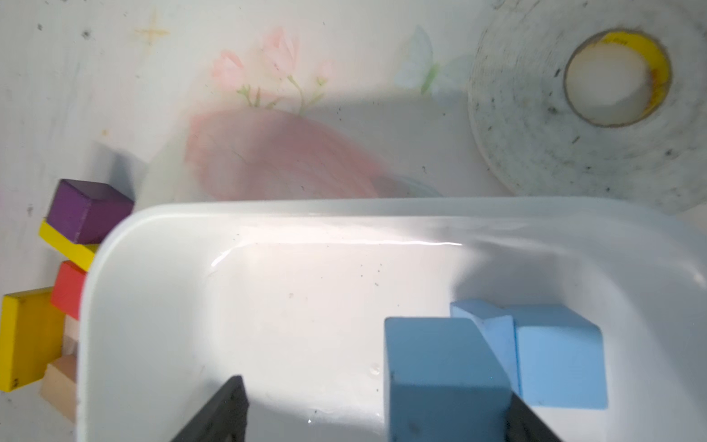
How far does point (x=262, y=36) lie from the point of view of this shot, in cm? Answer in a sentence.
Point (x=262, y=36) sits 18.8 cm from the camera.
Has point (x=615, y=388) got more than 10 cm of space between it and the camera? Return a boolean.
True
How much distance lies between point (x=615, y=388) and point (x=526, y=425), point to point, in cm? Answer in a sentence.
Taking depth into account, point (x=615, y=388) and point (x=526, y=425) are 10.6 cm apart.
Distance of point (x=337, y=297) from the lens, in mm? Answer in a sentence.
From where the picture was taken, point (x=337, y=297) is about 171 mm away.
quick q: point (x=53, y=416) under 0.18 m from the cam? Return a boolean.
False
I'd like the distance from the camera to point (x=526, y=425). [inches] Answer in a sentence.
Measured from the camera, point (x=526, y=425) is 2.8 in away.
